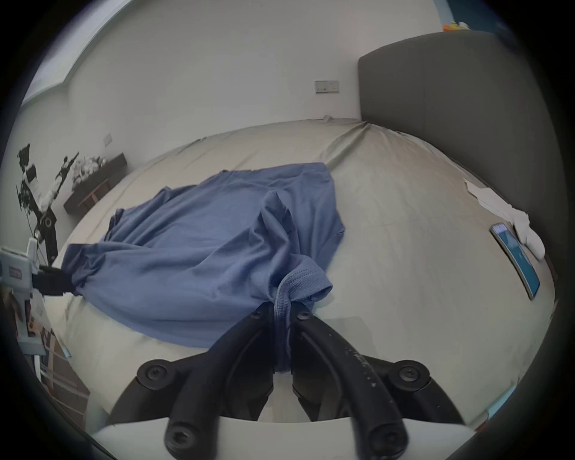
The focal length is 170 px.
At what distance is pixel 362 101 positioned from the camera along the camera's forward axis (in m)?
0.891

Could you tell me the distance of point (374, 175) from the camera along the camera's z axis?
305mm

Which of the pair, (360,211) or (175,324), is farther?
(360,211)

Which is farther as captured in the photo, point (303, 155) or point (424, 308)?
point (303, 155)

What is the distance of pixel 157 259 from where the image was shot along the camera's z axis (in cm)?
18.3

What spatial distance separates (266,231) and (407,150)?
55.4 centimetres

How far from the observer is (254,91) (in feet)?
3.074

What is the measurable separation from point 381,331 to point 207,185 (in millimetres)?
386

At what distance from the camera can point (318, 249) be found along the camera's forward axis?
0.183 metres

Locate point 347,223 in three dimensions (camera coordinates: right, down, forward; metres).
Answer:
(0.079, -0.009, 0.214)

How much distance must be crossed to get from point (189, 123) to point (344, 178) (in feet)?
4.573

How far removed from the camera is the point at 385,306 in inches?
5.10

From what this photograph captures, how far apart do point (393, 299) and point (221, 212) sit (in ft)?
0.848

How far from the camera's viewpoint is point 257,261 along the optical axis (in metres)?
0.153

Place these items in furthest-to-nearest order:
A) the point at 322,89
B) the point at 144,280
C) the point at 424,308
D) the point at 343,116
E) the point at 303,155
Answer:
the point at 343,116, the point at 322,89, the point at 303,155, the point at 144,280, the point at 424,308

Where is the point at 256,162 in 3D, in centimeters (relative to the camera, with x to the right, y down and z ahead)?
(-8.5, -18.5, 43.4)

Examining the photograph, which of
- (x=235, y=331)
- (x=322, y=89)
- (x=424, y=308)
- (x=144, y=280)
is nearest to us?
(x=235, y=331)

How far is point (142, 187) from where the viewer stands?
54.2 cm

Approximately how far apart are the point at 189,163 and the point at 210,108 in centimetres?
76.8

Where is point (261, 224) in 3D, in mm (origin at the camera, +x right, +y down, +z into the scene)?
(-28, -7, 183)

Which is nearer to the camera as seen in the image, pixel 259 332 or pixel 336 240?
pixel 259 332

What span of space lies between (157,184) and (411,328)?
75.7 cm

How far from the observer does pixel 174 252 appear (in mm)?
192
